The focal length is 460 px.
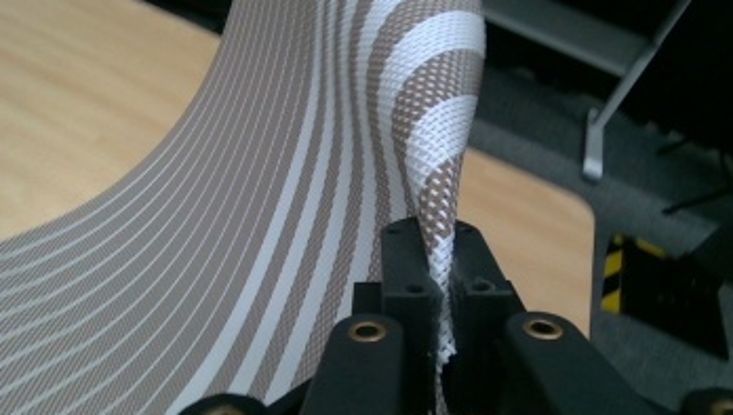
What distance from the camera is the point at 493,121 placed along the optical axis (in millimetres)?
1741

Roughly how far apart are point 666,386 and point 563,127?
40.97 inches

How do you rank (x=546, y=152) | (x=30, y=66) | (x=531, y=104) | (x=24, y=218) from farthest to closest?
(x=531, y=104)
(x=546, y=152)
(x=30, y=66)
(x=24, y=218)

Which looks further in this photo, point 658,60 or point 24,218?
point 658,60

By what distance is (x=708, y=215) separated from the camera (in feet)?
5.666

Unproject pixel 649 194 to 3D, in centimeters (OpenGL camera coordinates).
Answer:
(108.7, 4.9, -170.4)

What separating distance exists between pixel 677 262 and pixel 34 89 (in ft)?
5.930

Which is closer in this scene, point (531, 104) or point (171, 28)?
point (171, 28)

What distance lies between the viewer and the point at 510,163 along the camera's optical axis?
1586 mm

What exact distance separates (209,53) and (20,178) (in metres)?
0.199

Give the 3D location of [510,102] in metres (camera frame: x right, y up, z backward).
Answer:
(0.594, 0.433, -1.870)

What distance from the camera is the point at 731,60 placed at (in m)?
1.682

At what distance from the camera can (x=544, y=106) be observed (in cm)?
191.2

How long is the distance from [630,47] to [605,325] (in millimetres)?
1051

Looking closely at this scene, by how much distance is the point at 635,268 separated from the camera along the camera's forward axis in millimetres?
1471

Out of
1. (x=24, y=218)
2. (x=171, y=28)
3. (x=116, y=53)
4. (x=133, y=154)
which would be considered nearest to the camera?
(x=24, y=218)

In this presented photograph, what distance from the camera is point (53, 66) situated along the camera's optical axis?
0.369m

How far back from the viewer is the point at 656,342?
1284 millimetres

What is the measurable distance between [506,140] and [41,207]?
1585 millimetres

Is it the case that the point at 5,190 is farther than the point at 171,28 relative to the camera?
No

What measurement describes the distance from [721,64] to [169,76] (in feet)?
6.778

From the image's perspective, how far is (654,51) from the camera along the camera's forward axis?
161.8cm

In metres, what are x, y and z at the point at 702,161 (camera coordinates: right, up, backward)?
(1.506, 0.209, -1.982)
